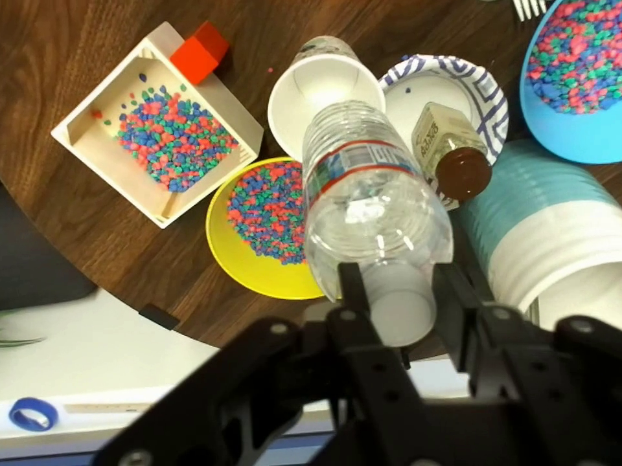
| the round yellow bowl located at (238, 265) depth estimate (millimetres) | 527 |
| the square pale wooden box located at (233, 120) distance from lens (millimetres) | 437 |
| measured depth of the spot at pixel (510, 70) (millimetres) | 457 |
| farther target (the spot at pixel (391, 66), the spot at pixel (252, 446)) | spot at pixel (391, 66) |
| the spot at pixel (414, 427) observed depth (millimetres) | 77 |
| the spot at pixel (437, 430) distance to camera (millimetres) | 76 |
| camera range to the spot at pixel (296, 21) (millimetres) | 431 |
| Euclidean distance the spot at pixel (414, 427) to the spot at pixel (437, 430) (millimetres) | 4 |
